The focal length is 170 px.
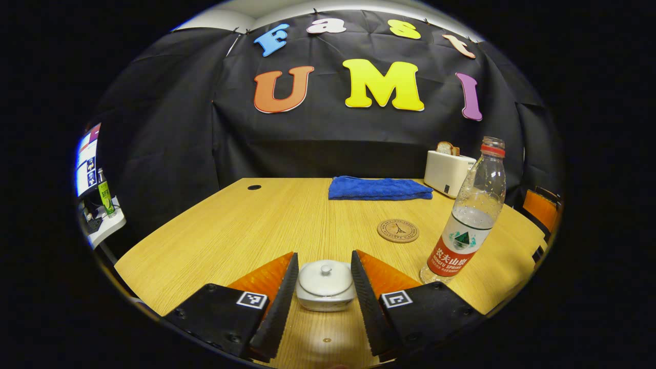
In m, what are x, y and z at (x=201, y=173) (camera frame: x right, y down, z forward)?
(-0.642, -0.088, 0.660)

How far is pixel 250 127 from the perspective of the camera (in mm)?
664

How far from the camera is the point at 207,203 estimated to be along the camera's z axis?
41.7 cm

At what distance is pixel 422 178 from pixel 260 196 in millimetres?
661

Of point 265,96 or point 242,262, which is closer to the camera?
point 242,262

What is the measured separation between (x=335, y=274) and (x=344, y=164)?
57.6cm

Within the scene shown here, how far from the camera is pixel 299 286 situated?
0.380ft

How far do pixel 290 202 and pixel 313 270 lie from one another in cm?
34.1

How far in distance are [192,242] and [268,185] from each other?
414 millimetres

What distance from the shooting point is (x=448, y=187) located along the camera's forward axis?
0.432 metres

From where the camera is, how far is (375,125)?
589 millimetres

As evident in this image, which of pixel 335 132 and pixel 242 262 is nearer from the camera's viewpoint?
pixel 242 262

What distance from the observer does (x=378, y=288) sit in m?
0.079

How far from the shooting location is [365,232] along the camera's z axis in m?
0.303

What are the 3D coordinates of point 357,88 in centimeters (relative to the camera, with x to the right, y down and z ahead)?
(12.8, -47.3, 55.4)

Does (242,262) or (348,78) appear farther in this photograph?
(348,78)

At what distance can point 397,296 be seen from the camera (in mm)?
60
